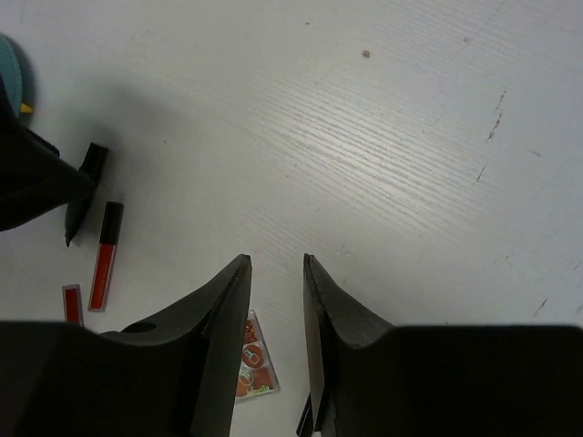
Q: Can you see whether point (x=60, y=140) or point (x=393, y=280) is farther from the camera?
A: point (x=60, y=140)
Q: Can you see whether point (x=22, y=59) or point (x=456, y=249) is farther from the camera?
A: point (x=22, y=59)
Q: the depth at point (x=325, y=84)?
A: 28.7 centimeters
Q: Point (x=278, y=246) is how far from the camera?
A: 29.8 centimeters
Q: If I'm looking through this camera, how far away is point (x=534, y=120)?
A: 25.3 centimeters
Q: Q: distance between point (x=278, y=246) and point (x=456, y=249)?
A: 13.9 centimeters
